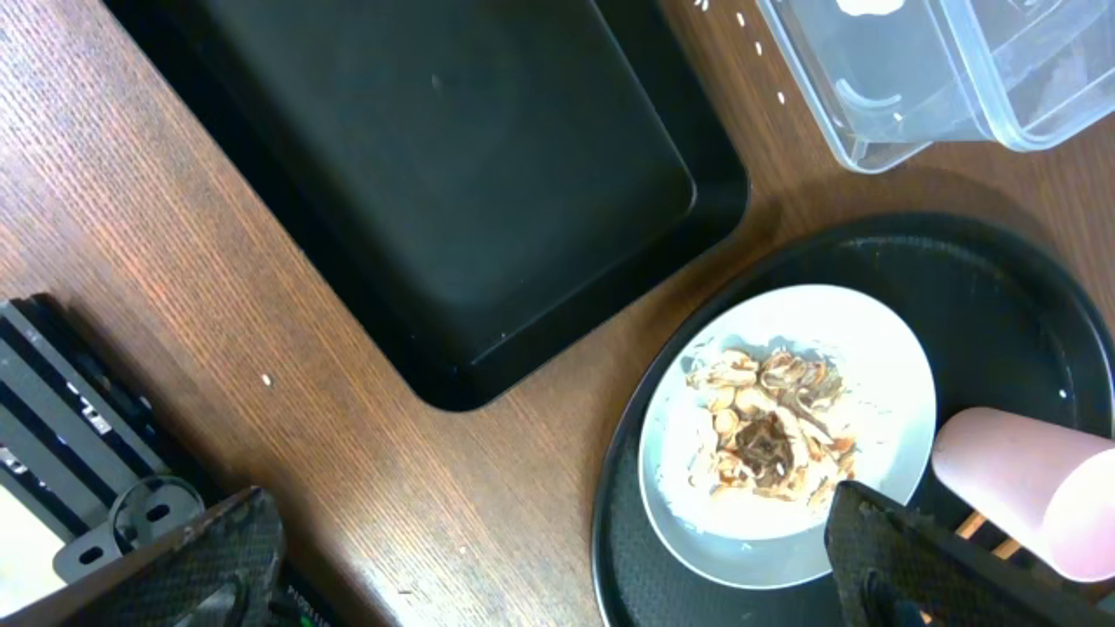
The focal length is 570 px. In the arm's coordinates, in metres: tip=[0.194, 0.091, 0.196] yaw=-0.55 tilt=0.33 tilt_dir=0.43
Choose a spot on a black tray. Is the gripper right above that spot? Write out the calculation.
Black tray: pixel (478, 147)
Spot straight below the gripper: (484, 306)
Error right in the image: about -0.001 m
Error up in the image: about 0.080 m
Image right, in the arm's axes = (cos(yaw), sin(yaw)) = (cos(-0.55), sin(-0.55)) = (0.853, -0.523)
Image up, in the arm's axes = (-sin(yaw), cos(yaw)) = (0.523, 0.853)
Move = error right * image right + error up * image up = -0.001 * (0.853, -0.523) + 0.080 * (0.523, 0.853) = (0.041, 0.069) m
New position = tip + move = (0.194, 0.091) + (0.041, 0.069) = (0.235, 0.160) m
Length of the move = sqrt(0.041^2 + 0.069^2) = 0.080 m
Lined up (within 0.02 m)? 0.080 >= 0.02, so no
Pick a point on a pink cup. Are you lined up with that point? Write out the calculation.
Pink cup: pixel (1023, 467)
Spot straight below the gripper: (484, 306)
Error right in the image: about 0.287 m
Error up in the image: about -0.085 m
Image right, in the arm's axes = (cos(yaw), sin(yaw)) = (cos(-0.55), sin(-0.55)) = (0.853, -0.523)
Image up, in the arm's axes = (-sin(yaw), cos(yaw)) = (0.523, 0.853)
Move = error right * image right + error up * image up = 0.287 * (0.853, -0.523) + (-0.085) * (0.523, 0.853) = (0.200, -0.223) m
New position = tip + move = (0.194, 0.091) + (0.200, -0.223) = (0.394, -0.132) m
Length of the move = sqrt(0.200^2 + (-0.223)^2) = 0.300 m
Lined up (within 0.02 m)? 0.300 >= 0.02, so no
